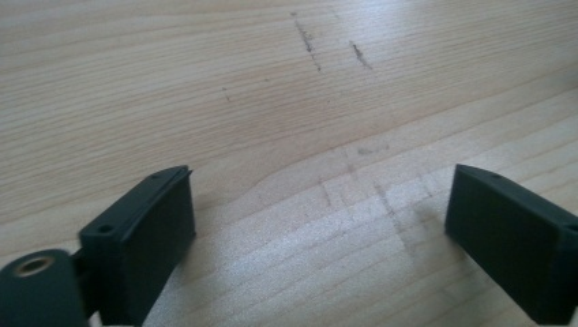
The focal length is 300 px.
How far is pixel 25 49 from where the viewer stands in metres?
0.140

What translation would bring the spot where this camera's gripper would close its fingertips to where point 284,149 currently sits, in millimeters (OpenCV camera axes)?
(-13, -12, 1)

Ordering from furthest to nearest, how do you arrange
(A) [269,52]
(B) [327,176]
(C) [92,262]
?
(A) [269,52] → (B) [327,176] → (C) [92,262]

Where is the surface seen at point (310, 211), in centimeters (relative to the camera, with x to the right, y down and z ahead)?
(0.7, 1.7, 10.2)

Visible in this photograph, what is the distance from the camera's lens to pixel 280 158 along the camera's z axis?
0.112 meters

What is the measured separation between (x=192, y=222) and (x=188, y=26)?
0.102m

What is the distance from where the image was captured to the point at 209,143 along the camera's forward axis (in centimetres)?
11.5

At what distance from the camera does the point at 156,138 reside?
0.117 metres

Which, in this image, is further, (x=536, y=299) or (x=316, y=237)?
(x=316, y=237)

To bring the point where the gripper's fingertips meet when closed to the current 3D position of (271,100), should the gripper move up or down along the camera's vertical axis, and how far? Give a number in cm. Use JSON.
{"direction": "up", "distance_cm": 3.3}

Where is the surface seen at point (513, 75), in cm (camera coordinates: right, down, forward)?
(10.0, -3.9, 13.0)

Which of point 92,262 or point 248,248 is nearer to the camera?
point 92,262

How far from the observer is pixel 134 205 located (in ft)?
0.220

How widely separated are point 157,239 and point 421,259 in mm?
79

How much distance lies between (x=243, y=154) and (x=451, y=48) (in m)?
0.110

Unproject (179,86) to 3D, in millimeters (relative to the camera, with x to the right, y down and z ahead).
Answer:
(-48, -33, 129)

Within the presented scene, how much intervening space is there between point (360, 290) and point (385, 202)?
1.22 inches

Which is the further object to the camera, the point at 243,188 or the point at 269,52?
the point at 269,52

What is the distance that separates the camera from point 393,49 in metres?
0.138

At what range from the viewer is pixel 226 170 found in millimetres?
110

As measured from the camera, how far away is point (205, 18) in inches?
5.88

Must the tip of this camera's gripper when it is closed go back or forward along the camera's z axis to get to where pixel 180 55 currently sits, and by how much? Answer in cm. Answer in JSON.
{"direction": "forward", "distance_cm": 2.5}

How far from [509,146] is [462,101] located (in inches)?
0.99

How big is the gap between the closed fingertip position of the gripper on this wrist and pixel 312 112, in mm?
29

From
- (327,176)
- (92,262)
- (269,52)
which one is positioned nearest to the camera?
(92,262)

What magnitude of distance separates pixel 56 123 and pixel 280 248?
105 mm

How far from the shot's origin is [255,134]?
0.384 ft
